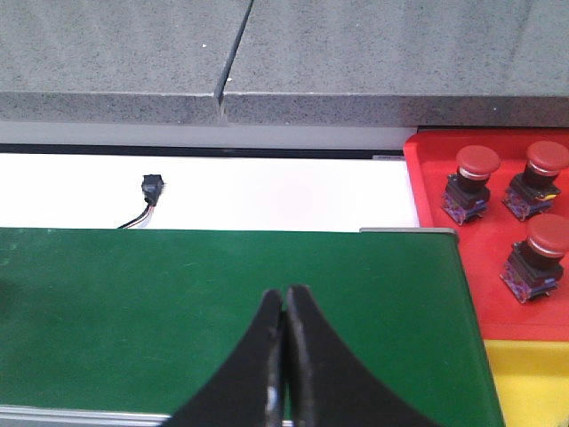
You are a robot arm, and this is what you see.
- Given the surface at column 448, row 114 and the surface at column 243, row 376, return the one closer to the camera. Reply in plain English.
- The surface at column 243, row 376 is nearer the lens.
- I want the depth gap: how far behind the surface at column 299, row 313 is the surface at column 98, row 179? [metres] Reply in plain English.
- The surface at column 98, row 179 is 0.425 metres farther back.
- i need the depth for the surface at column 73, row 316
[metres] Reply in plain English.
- Its depth is about 0.317 metres.
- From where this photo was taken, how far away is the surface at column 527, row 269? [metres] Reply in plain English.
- 0.363 metres.
